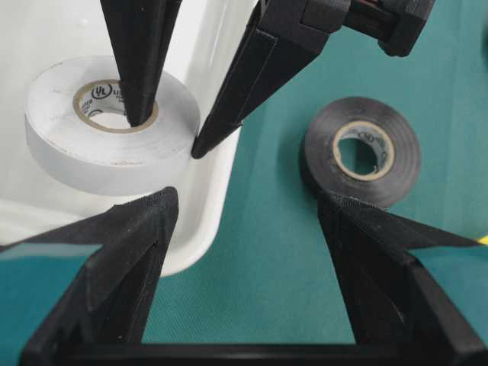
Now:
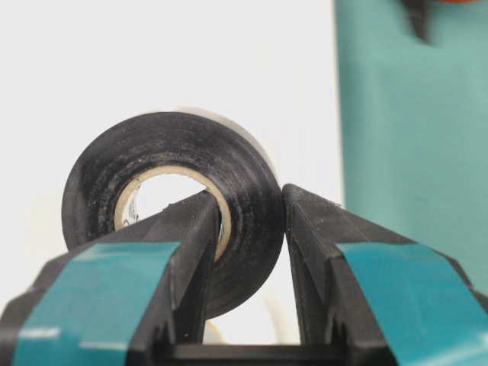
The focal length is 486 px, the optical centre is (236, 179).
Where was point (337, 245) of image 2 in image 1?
on the gripper
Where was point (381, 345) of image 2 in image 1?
on the gripper
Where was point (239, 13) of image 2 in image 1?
out of view
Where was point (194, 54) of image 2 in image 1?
out of view
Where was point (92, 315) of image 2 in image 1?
on the gripper
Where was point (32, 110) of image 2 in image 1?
out of view
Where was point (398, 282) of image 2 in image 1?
on the gripper
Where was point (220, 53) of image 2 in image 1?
out of view
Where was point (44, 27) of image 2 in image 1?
out of view
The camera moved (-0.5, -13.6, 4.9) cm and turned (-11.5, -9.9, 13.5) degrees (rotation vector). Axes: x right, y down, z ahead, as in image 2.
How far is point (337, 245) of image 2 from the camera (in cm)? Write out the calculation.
Same point in image 1: it moves with the camera, so can't triangulate
Depth by eye ≈ 10.3 cm
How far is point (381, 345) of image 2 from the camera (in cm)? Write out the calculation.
Same point in image 1: it moves with the camera, so can't triangulate
Depth by eye ≈ 7.4 cm
